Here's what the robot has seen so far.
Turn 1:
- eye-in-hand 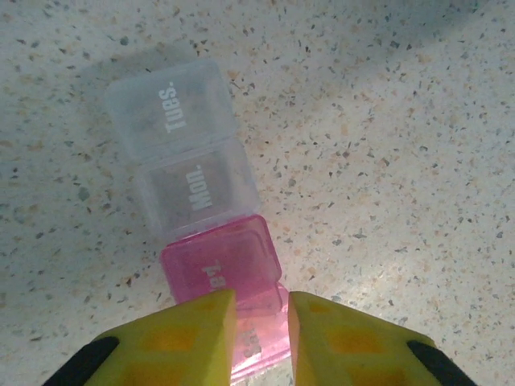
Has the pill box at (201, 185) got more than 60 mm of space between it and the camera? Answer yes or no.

yes

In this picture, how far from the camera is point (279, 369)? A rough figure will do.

141 mm

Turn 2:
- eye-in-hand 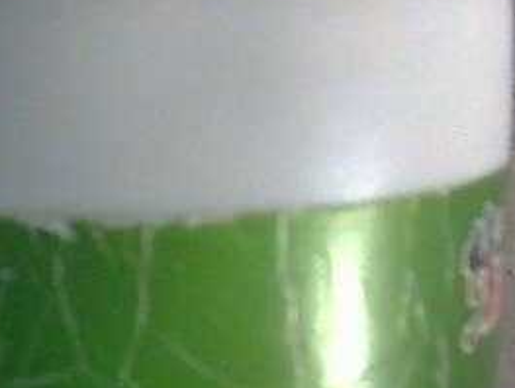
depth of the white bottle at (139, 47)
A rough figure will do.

41 mm

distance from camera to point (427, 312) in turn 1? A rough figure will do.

156 mm

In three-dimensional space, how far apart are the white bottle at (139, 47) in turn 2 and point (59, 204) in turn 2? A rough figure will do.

10 mm

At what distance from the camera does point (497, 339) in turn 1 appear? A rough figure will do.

165 mm

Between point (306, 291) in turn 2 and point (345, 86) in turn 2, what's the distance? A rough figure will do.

12 mm

